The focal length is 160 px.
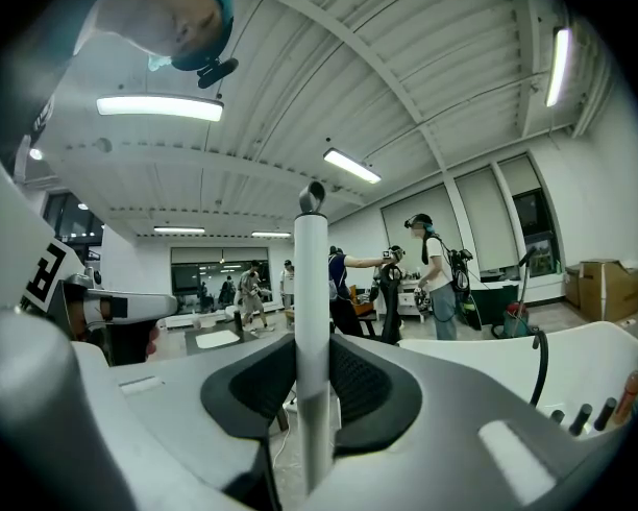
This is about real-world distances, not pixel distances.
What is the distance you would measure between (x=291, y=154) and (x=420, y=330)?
326.4cm

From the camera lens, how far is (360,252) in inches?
154.58

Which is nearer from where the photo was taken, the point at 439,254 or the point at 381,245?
the point at 439,254

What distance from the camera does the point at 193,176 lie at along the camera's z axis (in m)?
1.85

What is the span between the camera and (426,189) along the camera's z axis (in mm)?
2700

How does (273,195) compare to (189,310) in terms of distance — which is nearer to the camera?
(273,195)

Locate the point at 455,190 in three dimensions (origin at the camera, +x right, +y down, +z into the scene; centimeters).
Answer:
(250.6, -118.7, 224.8)

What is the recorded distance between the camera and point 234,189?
245.3 cm

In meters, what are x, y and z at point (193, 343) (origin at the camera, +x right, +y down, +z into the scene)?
(-0.835, 0.594, 0.800)

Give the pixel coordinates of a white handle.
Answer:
(310, 296)

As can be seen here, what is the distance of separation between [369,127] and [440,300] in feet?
6.84

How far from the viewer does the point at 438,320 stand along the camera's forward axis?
1130 mm

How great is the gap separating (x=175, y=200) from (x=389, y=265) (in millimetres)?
3576

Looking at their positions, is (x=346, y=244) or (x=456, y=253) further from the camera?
(x=346, y=244)

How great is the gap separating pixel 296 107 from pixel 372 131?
102.1 centimetres

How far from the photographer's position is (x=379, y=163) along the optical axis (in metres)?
2.36

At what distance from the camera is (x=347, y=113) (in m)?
1.38

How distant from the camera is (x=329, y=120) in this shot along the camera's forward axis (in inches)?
57.88
